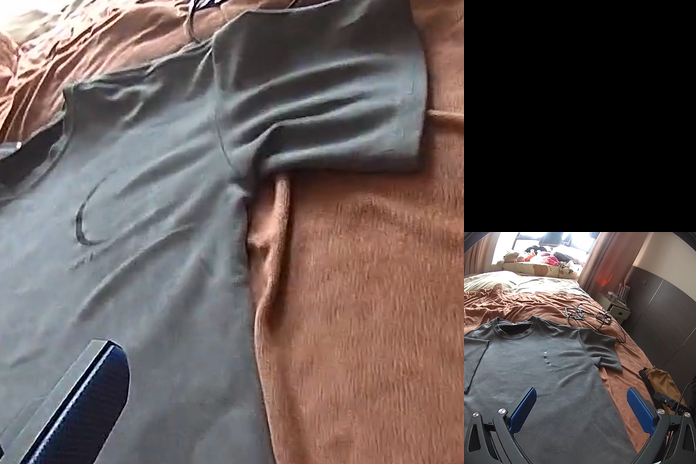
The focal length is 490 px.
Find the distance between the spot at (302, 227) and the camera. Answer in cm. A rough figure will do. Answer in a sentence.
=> The distance from the camera to the spot at (302, 227) comes out to 30 centimeters.
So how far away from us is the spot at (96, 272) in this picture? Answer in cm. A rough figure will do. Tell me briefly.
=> The spot at (96, 272) sits 37 centimeters from the camera.
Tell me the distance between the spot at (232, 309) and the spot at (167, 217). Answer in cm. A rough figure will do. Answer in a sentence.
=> The estimated distance from the spot at (167, 217) to the spot at (232, 309) is 10 centimeters.
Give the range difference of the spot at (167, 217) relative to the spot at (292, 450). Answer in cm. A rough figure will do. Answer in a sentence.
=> Along the viewing axis, the spot at (167, 217) lies beyond the spot at (292, 450) by 14 centimeters.
